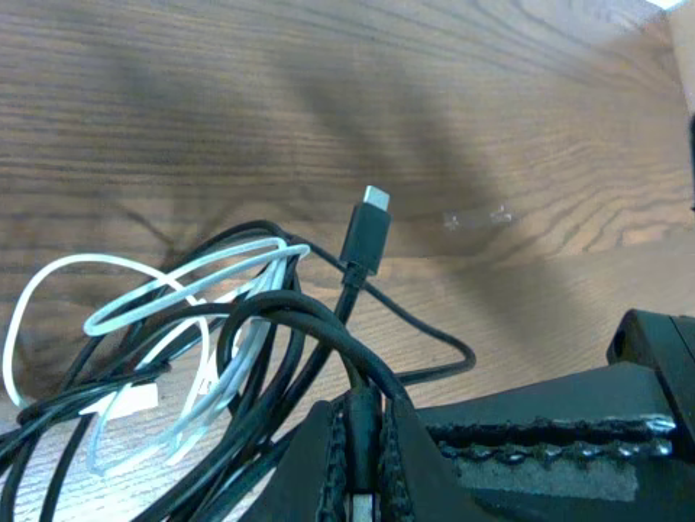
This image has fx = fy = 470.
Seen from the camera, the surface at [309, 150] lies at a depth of 0.325 m.
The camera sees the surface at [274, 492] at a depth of 0.061 m.
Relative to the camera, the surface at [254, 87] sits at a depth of 0.311 m.
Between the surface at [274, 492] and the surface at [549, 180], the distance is 0.474 m.
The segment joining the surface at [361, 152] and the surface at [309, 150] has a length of 0.043 m.
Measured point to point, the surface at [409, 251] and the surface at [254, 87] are 0.159 m apart.
